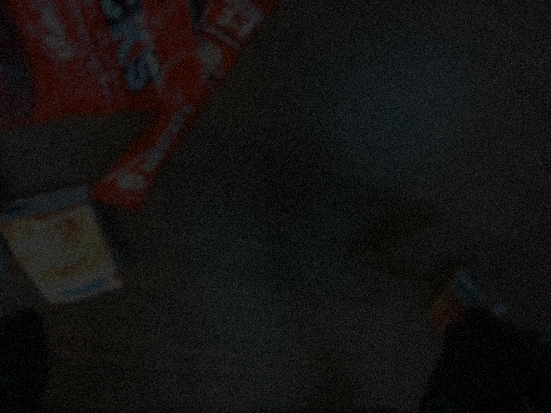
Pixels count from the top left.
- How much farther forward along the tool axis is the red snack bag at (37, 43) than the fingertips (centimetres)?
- About 10.0 centimetres, forward only.
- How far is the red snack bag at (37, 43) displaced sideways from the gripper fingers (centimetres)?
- Close to 8.5 centimetres left.
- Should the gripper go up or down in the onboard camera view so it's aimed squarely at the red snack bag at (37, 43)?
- Head up to aim at the red snack bag at (37, 43).
